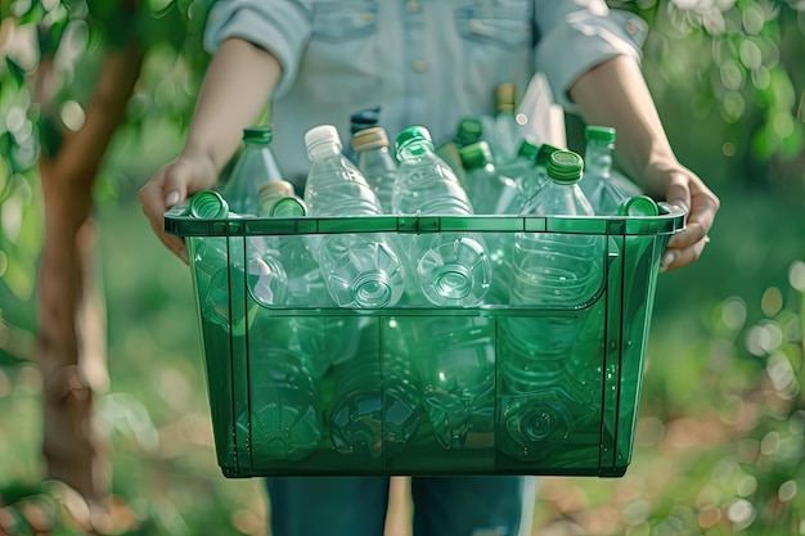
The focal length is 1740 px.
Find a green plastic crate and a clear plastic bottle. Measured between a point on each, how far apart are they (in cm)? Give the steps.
Green plastic crate: at (400, 354), depth: about 153.4 cm
Clear plastic bottle: at (558, 323), depth: about 152.7 cm
Gap in the image plane: about 14.2 cm
Depth gap = 153.4 - 152.7 = 0.7 cm
Total distance = sqrt(gap in the image plane^2 + depth gap^2) = sqrt(14.2^2 + 0.7^2) = 14.2 cm
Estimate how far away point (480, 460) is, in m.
1.56
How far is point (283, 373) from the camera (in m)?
1.53
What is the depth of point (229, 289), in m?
1.52
